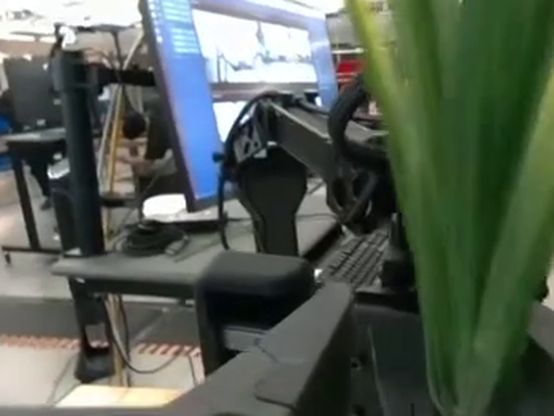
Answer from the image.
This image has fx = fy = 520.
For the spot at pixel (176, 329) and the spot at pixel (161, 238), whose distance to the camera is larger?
the spot at pixel (176, 329)
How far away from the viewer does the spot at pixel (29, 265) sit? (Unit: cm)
443.0 cm
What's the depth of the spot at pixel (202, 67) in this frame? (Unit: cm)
94.4 cm
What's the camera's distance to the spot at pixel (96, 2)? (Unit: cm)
491.0 cm
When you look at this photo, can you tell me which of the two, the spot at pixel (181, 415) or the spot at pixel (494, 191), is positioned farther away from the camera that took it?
the spot at pixel (494, 191)
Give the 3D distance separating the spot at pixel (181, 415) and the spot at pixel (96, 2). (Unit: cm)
544.2 cm
